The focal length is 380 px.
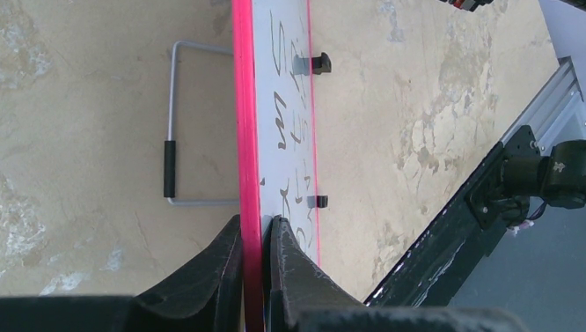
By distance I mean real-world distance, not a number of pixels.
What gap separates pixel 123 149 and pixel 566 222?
2.605 ft

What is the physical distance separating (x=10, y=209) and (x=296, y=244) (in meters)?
0.285

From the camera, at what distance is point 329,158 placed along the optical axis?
450 millimetres

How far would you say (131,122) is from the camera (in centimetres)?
33.3

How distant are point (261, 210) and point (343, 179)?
353mm

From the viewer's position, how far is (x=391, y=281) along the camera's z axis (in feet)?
1.661

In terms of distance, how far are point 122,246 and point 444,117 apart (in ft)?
1.501

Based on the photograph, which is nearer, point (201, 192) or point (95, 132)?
point (95, 132)

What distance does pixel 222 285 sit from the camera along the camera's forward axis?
8.3cm

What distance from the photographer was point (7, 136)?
28.6cm

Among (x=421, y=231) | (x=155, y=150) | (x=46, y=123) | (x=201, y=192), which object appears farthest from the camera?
(x=421, y=231)

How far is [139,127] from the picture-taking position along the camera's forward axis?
0.337 metres

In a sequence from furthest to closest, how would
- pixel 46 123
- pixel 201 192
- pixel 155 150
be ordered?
pixel 201 192, pixel 155 150, pixel 46 123

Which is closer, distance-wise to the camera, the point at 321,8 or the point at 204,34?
the point at 204,34

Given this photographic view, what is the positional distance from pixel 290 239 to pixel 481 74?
0.590 metres

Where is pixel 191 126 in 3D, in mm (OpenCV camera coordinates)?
(-98, -38, 362)

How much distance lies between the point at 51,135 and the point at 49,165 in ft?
0.081

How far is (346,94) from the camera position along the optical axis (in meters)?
0.461

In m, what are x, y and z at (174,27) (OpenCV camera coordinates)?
(-0.112, -0.130, 0.351)

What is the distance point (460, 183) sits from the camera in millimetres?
579

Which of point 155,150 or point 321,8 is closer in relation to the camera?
point 155,150

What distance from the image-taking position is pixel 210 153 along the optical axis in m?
0.373

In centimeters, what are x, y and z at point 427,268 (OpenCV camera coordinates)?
(18.8, 14.4, 53.8)
